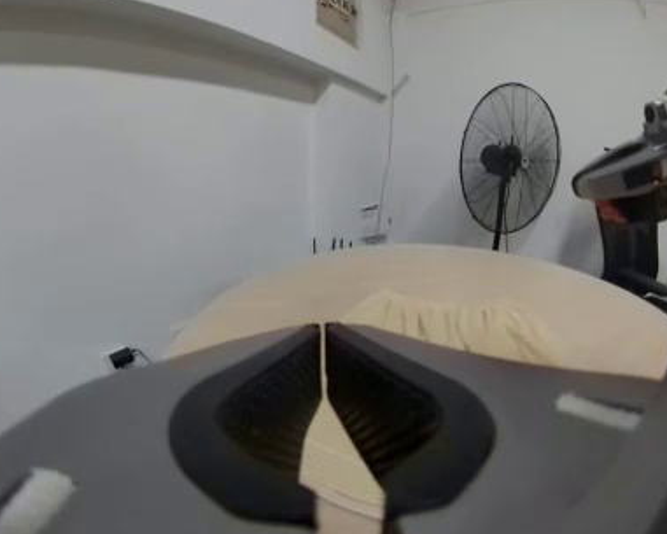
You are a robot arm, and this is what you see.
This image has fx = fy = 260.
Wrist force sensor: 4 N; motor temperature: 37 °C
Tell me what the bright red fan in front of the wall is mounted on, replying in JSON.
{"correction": "the fan is black, not bright red", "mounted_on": "a black pole"}
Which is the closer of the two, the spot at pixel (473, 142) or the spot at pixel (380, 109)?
spot at pixel (473, 142)
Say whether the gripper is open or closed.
It looks closed or nearly closed.
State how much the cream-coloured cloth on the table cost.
The photo can't show what the cloth cost, so I can't tell.
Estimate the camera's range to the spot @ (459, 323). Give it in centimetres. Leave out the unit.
45.8
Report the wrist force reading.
The wrist force sensor reads 4 N.
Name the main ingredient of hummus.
Chickpeas
